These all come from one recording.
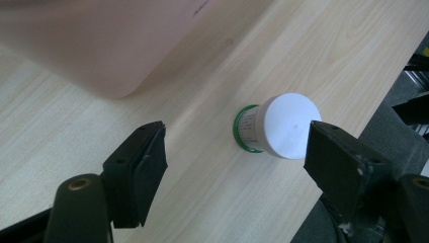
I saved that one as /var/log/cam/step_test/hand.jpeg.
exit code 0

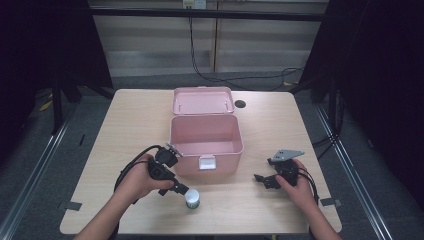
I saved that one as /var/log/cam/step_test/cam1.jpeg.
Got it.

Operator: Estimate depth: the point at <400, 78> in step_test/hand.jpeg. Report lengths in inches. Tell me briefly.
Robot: About 45.0 inches.
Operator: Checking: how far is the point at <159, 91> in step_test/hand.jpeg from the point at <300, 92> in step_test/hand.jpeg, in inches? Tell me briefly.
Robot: 4.8 inches or so.
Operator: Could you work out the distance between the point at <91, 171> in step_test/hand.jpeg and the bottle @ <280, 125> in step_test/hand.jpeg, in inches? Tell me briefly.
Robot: Estimated: 5.0 inches.
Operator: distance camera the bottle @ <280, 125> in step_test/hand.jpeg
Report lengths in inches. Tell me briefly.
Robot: Roughly 5.1 inches.
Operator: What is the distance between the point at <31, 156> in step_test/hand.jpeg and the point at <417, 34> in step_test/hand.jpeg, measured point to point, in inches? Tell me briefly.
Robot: About 14.8 inches, straight-line.
